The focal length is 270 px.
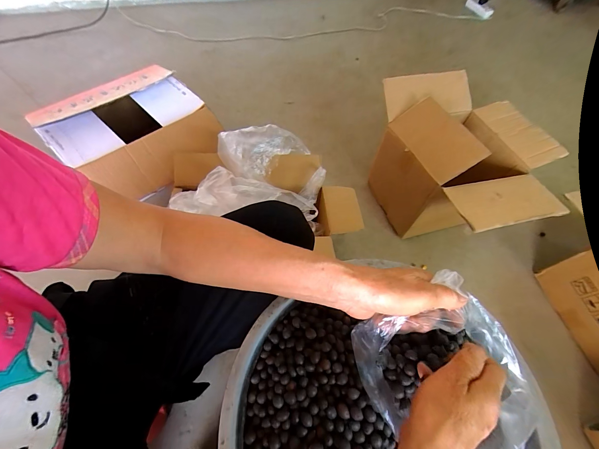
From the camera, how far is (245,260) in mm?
282

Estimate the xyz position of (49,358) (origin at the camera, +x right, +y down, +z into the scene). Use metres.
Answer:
(-0.199, 0.107, 0.216)

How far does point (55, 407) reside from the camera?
21.5cm

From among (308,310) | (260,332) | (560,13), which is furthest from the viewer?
(560,13)

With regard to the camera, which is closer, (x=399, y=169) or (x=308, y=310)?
(x=308, y=310)

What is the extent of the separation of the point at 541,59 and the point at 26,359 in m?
2.160

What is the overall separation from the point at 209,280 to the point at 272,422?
0.635 ft

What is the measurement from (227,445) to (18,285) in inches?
10.44

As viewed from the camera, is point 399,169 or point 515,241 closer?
point 399,169

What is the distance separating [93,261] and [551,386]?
3.109ft

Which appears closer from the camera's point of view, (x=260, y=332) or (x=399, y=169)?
(x=260, y=332)

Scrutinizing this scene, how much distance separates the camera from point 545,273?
0.735 meters

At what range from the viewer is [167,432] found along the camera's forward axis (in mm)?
555

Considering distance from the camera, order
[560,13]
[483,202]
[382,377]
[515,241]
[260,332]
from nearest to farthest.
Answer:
1. [382,377]
2. [260,332]
3. [483,202]
4. [515,241]
5. [560,13]

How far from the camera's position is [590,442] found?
0.569 metres

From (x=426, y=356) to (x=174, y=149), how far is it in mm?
731

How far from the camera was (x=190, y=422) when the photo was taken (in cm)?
56.3

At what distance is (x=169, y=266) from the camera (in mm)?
294

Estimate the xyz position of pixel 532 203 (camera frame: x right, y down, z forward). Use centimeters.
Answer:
(50.9, -4.7, 59.1)

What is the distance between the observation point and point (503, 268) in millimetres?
794

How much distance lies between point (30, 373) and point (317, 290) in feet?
0.753

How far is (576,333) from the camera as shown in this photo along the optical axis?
67.8 cm

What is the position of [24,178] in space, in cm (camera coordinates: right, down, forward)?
(-19.2, -3.2, 18.8)
